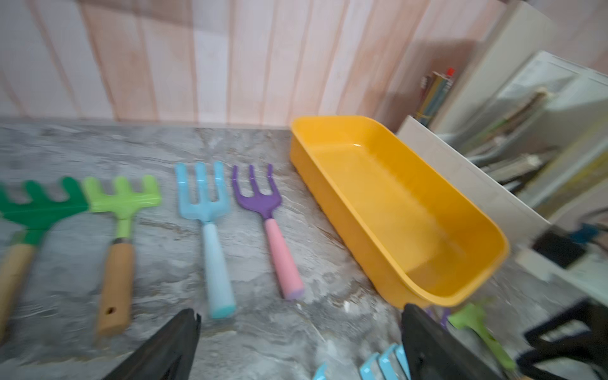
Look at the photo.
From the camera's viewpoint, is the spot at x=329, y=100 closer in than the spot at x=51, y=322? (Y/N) N
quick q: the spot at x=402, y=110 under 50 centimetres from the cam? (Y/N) N
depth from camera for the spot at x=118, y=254 21.7 centimetres
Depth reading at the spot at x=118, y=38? 32.9 centimetres
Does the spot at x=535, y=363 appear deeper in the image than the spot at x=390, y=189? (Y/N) N
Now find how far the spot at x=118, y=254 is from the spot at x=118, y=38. 31.9 centimetres
